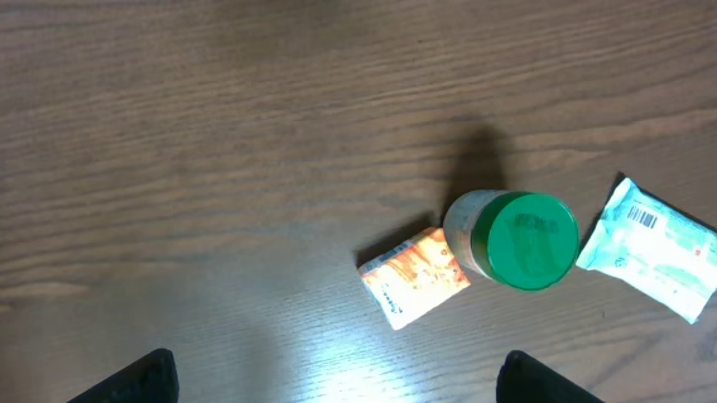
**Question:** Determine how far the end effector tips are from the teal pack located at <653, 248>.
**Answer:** 374 millimeters, roughly.

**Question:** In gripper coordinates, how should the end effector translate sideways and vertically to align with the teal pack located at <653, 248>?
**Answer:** Go 274 millimeters to the right and 97 millimeters down.

